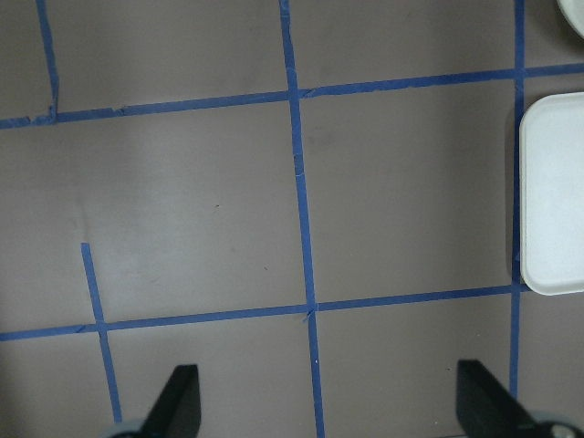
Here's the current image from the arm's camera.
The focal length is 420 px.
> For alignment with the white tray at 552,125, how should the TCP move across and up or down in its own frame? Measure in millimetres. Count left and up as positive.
-264, 125
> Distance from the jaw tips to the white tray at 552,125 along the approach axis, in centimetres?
31.0
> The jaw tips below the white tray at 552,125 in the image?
yes
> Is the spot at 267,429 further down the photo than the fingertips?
yes
